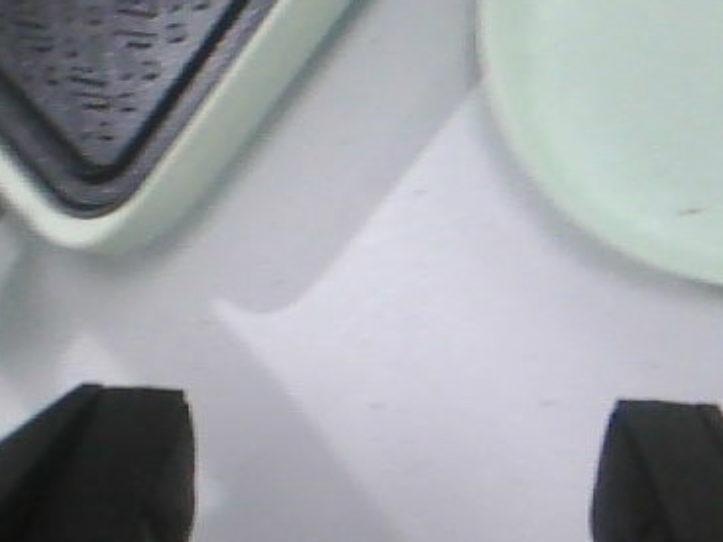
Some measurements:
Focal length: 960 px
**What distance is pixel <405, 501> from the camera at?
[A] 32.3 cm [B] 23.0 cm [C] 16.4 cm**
[A] 32.3 cm

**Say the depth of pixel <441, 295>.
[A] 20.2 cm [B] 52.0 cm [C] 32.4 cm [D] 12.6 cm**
[C] 32.4 cm

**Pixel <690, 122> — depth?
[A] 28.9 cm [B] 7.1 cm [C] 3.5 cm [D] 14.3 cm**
[A] 28.9 cm

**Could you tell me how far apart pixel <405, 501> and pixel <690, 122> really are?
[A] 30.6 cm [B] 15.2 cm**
[B] 15.2 cm

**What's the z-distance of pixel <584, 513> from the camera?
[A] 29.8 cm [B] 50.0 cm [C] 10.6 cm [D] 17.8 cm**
[A] 29.8 cm

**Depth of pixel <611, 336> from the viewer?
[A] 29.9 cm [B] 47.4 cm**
[A] 29.9 cm

